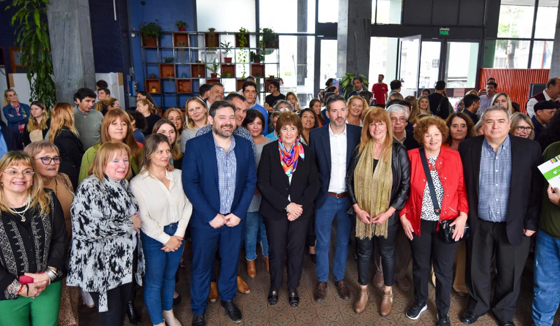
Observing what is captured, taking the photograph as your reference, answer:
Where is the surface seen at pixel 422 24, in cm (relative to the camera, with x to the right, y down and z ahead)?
(486, -471, 1330)

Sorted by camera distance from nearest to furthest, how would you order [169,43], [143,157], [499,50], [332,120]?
[143,157] → [332,120] → [169,43] → [499,50]

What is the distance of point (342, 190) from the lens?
10.9ft

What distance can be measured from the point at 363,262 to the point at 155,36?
33.4 feet

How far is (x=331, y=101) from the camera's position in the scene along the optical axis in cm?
334

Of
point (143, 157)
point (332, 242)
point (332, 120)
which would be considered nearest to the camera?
point (143, 157)

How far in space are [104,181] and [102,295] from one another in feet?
2.29

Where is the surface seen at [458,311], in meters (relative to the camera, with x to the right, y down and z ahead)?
(1.53, 1.27, 3.30)

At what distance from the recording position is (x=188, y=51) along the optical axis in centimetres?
1183

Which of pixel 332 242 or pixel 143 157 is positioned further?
pixel 332 242

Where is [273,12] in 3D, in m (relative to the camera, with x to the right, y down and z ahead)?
(-0.20, -4.80, 12.57)

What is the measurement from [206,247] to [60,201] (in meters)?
1.06

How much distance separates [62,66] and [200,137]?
4.75 meters

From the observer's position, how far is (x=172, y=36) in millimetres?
11756

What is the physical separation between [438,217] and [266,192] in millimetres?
1342

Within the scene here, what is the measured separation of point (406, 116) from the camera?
4172 millimetres

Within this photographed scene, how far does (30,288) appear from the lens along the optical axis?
7.28ft

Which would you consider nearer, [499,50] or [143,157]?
[143,157]

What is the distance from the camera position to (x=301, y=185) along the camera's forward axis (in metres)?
3.22

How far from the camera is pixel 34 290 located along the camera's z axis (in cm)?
223

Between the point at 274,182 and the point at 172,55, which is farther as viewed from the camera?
the point at 172,55

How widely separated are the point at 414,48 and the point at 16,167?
11.3 metres

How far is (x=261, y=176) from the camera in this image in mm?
3224
